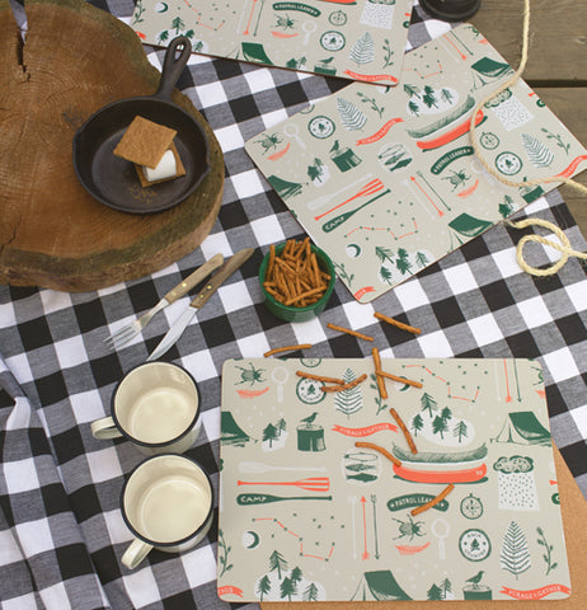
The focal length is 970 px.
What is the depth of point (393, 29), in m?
1.325
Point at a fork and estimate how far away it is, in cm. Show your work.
Location: (163, 303)
Edge pixels: (109, 346), (222, 257)
Size in the image = √((222 − 109)² + (346 − 257)²) = 144 px
Physical size ≈ 17.4 cm
Depth = focal length × physical size ÷ size in the image = 970 × 17.4 ÷ 144 = 117.2 cm
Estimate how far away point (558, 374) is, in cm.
118.4
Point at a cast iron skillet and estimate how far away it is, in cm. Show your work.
Location: (121, 170)
Edge pixels: (106, 205), (191, 45)
Size in the image = √((191 − 106)² + (205 − 45)²) = 181 px
Physical size ≈ 21.9 cm
Depth = focal length × physical size ÷ size in the image = 970 × 21.9 ÷ 181 = 117.4 cm
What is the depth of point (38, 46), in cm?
118.8
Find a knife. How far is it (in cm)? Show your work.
Location: (200, 301)
Edge pixels: (149, 361), (247, 248)
Size in the image = √((247 − 149)² + (361 − 248)²) = 150 px
Physical size ≈ 18.3 cm
Depth = focal length × physical size ÷ size in the image = 970 × 18.3 ÷ 150 = 118.3 cm
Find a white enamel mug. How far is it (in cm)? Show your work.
Location: (165, 506)
Edge pixels: (132, 568), (188, 458)
Size in the image = √((188 − 132)² + (568 − 458)²) = 123 px
Physical size ≈ 13.7 cm
Depth = focal length × physical size ÷ size in the image = 970 × 13.7 ÷ 123 = 108.0 cm
